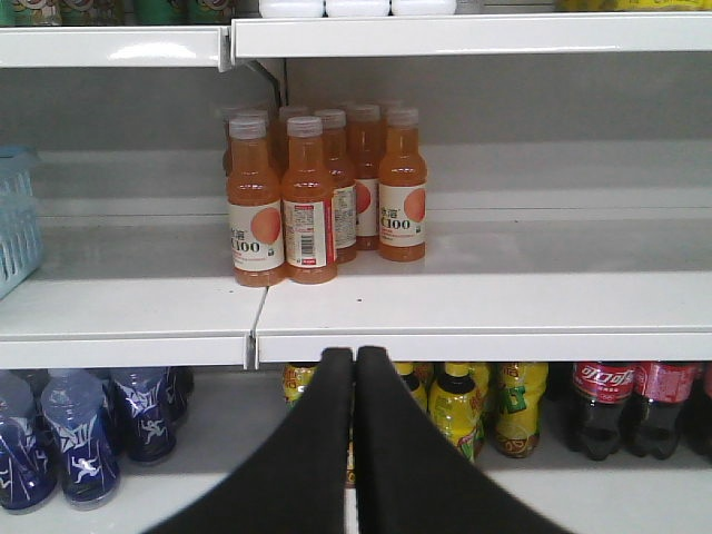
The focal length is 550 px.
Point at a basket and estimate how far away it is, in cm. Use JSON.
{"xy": [20, 241], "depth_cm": 67.1}
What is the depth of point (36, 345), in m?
0.57
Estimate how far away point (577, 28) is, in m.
0.45
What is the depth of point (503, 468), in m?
0.79
